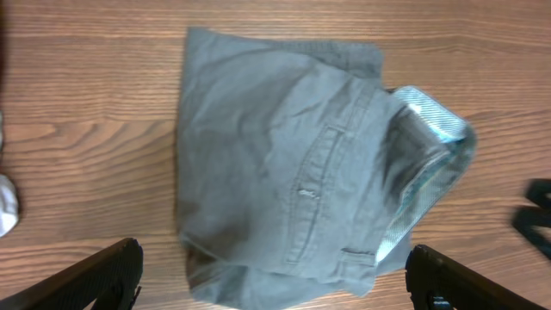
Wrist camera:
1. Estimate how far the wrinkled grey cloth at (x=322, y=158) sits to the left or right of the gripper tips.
4.1 centimetres right.
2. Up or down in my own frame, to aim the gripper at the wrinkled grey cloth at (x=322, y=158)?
Down.
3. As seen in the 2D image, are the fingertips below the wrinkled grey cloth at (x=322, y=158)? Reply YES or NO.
YES.
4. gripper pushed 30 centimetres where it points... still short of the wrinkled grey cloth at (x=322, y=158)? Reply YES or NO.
NO
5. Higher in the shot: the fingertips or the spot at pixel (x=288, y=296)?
The fingertips.
